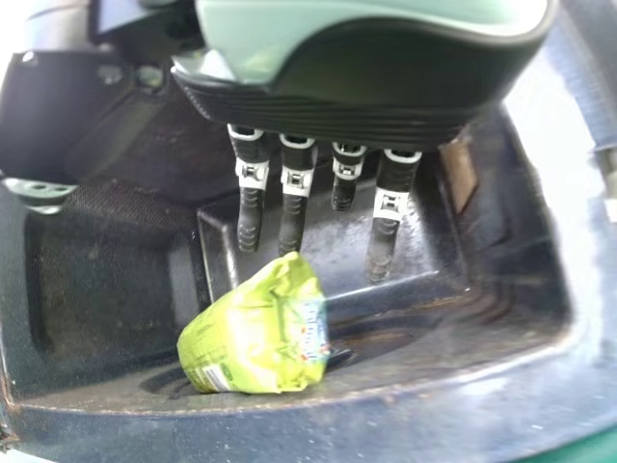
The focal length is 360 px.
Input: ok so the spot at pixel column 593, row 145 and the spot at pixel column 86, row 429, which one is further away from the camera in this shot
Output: The spot at pixel column 86, row 429.
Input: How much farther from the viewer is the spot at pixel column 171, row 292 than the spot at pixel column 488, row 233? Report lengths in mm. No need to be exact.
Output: Approximately 150 mm.
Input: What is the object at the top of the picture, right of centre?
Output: It is the pale green and black body of a robotic hand.
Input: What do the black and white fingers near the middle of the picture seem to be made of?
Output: They seem to be made of plastic, with dark rubbery tips.
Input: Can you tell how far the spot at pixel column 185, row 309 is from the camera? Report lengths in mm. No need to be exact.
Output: Approximately 372 mm.
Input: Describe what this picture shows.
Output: A robotic hand with black and white fingers reaches down into a worn, dark container that has a crumpled yellow-green packet in it.
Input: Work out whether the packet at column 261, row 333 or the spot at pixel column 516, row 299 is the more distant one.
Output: The spot at pixel column 516, row 299.
